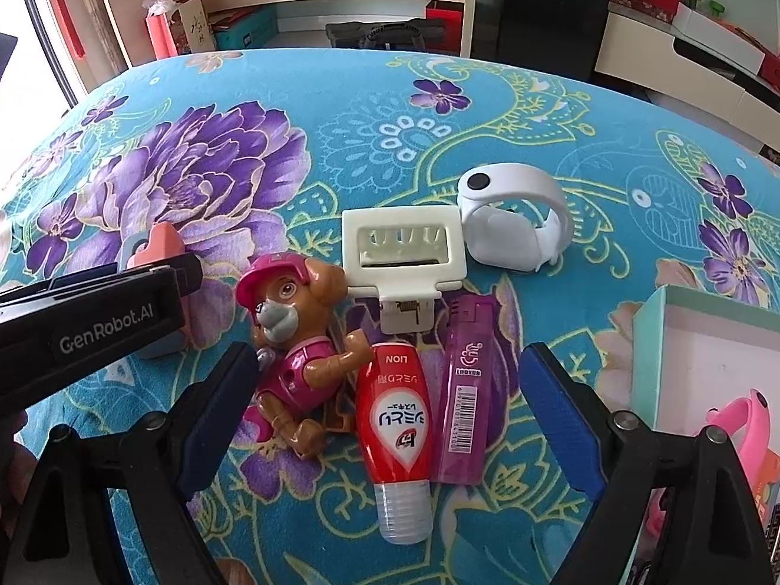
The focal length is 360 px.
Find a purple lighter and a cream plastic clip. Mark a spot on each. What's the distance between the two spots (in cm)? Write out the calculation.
Purple lighter: pixel (464, 392), depth ≈ 12.7 cm
Cream plastic clip: pixel (402, 250), depth ≈ 14.8 cm
Difference in the image plane ≈ 5.8 cm
Depth difference = 14.8 - 12.7 = 2.1 cm
Distance = √(difference in the image plane² + depth difference²) = √(5.8² + 2.1²) = 6.2 cm
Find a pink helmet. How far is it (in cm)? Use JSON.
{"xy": [299, 333], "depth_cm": 12.6}
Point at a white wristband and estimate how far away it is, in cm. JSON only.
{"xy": [511, 221], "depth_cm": 16.8}
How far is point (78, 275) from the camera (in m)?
0.129
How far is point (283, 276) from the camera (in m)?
0.134
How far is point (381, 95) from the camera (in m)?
0.248
